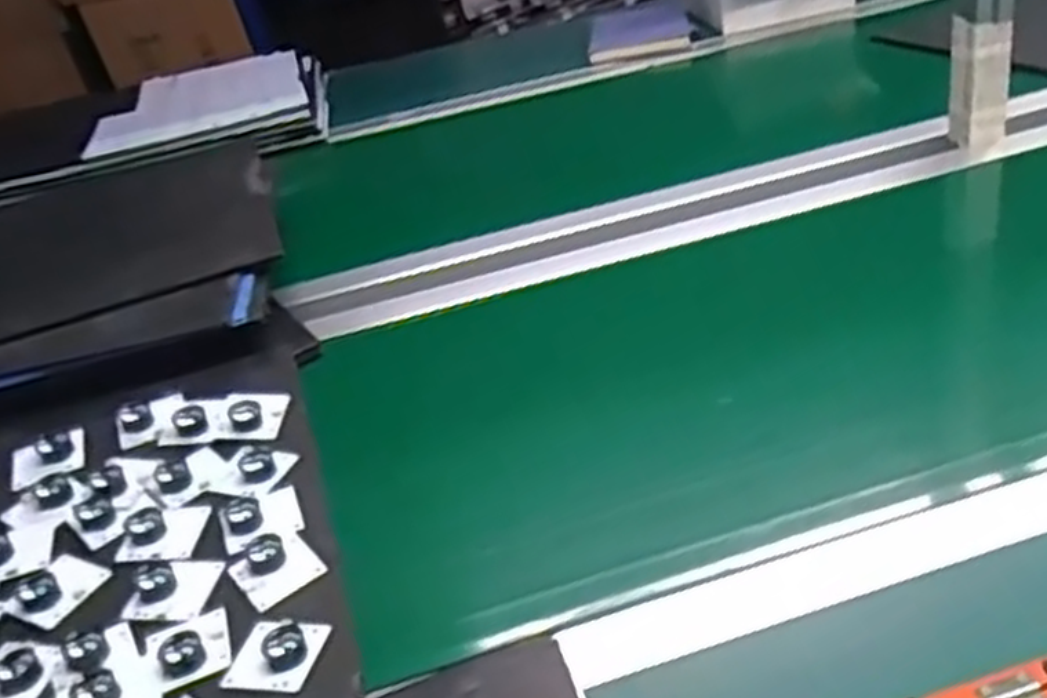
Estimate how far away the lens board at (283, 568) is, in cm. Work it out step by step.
Edges: (239, 590), (308, 544)
True span ≈ 5.1 cm
Apparent span = sqrt((308 - 239)^2 + (590 - 544)^2) = 83 px
Focal length ≈ 980 px
Depth = focal length * true span / apparent span = 980 * 5.1 / 83 = 60.2 cm
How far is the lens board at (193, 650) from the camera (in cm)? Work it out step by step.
Edges: (144, 660), (228, 628)
True span ≈ 5.1 cm
Apparent span = sqrt((228 - 144)^2 + (660 - 628)^2) = 90 px
Depth = focal length * true span / apparent span = 980 * 5.1 / 90 = 55.5 cm
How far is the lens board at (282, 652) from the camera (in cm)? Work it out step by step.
Edges: (219, 685), (331, 627)
True span ≈ 7.0 cm
Apparent span = sqrt((331 - 219)^2 + (685 - 627)^2) = 126 px
Depth = focal length * true span / apparent span = 980 * 7.0 / 126 = 54.4 cm
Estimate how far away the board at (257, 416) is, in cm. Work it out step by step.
Edges: (216, 415), (286, 415)
True span ≈ 5.1 cm
Apparent span = 286 - 216 = 70 px
Depth = focal length * true span / apparent span = 980 * 5.1 / 70 = 71.4 cm
